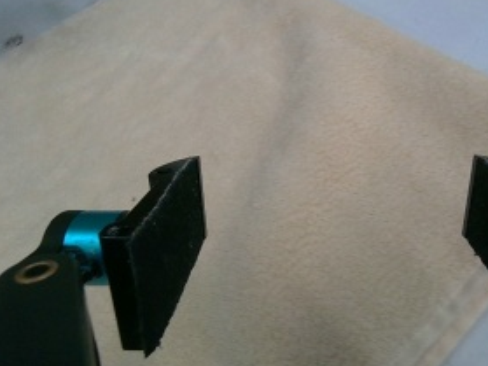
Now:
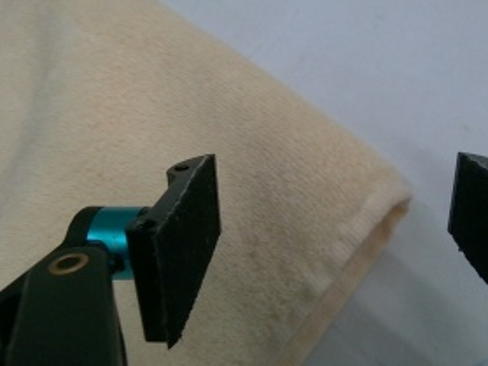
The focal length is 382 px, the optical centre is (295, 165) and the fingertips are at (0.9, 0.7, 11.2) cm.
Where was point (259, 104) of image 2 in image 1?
[480, 89]
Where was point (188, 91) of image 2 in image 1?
[416, 79]
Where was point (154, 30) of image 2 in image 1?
[382, 38]
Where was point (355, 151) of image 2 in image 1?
out of view
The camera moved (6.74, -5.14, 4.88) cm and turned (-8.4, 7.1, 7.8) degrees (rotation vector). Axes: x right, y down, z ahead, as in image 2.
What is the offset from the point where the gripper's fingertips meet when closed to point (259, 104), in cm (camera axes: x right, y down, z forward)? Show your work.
Match in image 1: (480, 89)
Lens distortion: small
Corrected for the turn = (480, 89) rotated by (8.4, -7.1, -7.8) degrees = (416, 12)
Parallax in x = 416 - 259 = 157 px
Pixels from centre = 416 - 295 = 121 px
Depth = (focal length * move right - pixels from centre * move ahead) / parallax = (382 * 6.74 - 121 * 4.88) / 157 = (2574.68 - 590.48) / 157 = 1984.2 / 157 = 12.6 cm
Right of the camera = (x - centre x) * depth / focal length = (259 - 295) * 12.6 / 382 = -1.2 cm
Down from the camera = (y - centre y) * depth / focal length = (104 - 165) * 12.6 / 382 = -2.0 cm
From the fingertips = (right, down, depth) - fingertips = (-1.2, -2.0, 12.6) - (0.9, 0.7, 11.2) = (-2.1, -2.7, 1.4) cm
Between the fingers? no
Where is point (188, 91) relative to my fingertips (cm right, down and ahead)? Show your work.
Match in image 1: (416, 79)
Lens distortion: small
Corrected for the turn = (416, 79) rotated by (8.4, -7.1, -7.8) degrees = (353, 8)
Parallax in x = 353 - 188 = 165 px
Pixels from centre = 353 - 295 = 58 px
Depth = (focal length * move right - pixels from centre * move ahead) / parallax = (382 * 6.74 - 58 * 4.88) / 165 = (2574.68 - 283.04) / 165 = 2291.64 / 165 = 13.9 cm
Right of the camera = (x - centre x) * depth / focal length = (188 - 295) * 13.9 / 382 = -3.9 cm
Down from the camera = (y - centre y) * depth / focal length = (91 - 165) * 13.9 / 382 = -2.7 cm
From the fingertips = (right, down, depth) - fingertips = (-3.9, -2.7, 13.9) - (0.9, 0.7, 11.2) = (-4.8, -3.4, 2.7) cm
Between the fingers? no
